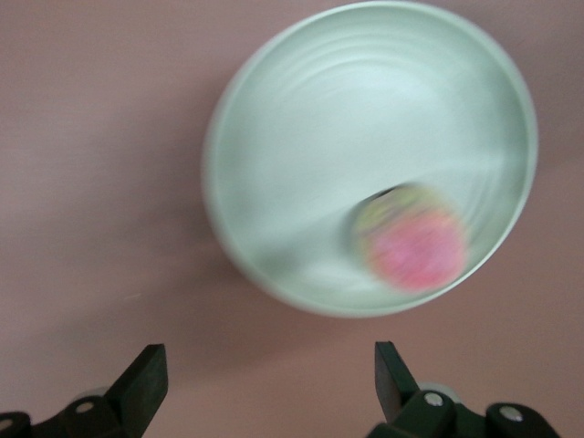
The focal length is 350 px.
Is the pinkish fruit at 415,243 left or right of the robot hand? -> Right.
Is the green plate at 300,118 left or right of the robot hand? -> Right.
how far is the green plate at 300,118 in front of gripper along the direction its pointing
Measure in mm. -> 96 mm.
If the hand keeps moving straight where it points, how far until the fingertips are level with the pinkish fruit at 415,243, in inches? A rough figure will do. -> 3 in.
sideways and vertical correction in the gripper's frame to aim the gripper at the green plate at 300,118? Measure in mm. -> 16 mm right, 121 mm up.
